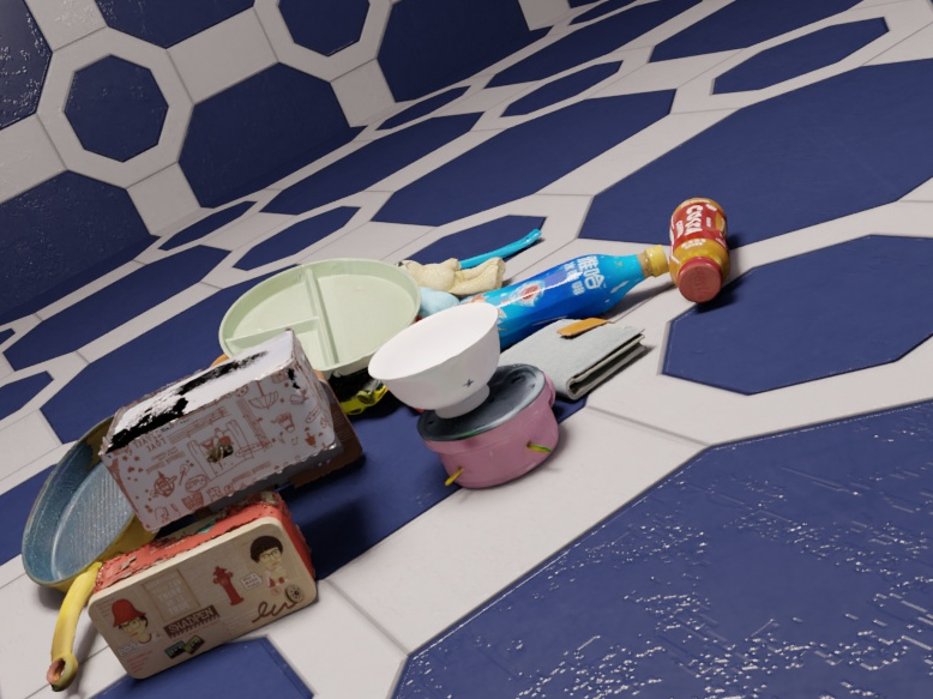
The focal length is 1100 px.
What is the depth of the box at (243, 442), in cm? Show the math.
Edges: (116, 485), (328, 385)
Physical size ≈ 20.6 cm
Size in the image = √((328 − 116)² + (485 − 385)²) = 234 px
Distance = focal length × physical size / size in the image = 1100 × 20.6 / 234 = 96.8 cm
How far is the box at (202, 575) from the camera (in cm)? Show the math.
Edges: (97, 631), (305, 539)
Physical size ≈ 18.3 cm
Size in the image = √((305 − 97)² + (631 − 539)²) = 227 px
Distance = focal length × physical size / size in the image = 1100 × 18.3 / 227 = 88.7 cm
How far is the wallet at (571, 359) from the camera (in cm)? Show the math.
Edges: (499, 362), (642, 333)
Physical size ≈ 13.9 cm
Size in the image = √((642 − 499)² + (362 − 333)²) = 146 px
Distance = focal length × physical size / size in the image = 1100 × 13.9 / 146 = 104.7 cm
